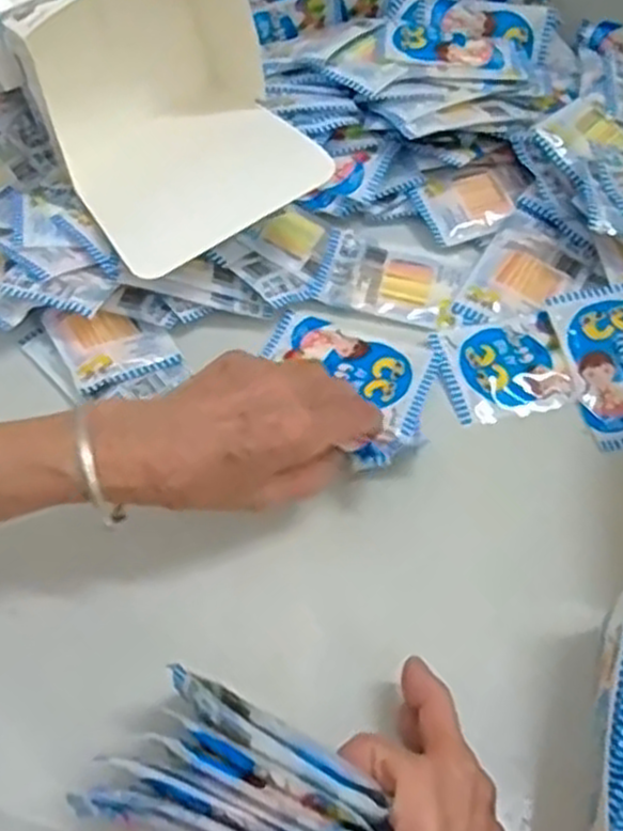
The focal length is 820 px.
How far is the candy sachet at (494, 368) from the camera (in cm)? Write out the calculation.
Opposite edges: (443, 384), (564, 355)
Physical span: about 7.5 cm
Span in pixels = sqrt((564 - 443)^2 + (384 - 355)^2) = 124 px
Depth = focal length * physical span / span in pixels = 820 * 7.5 / 124 = 49.6 cm
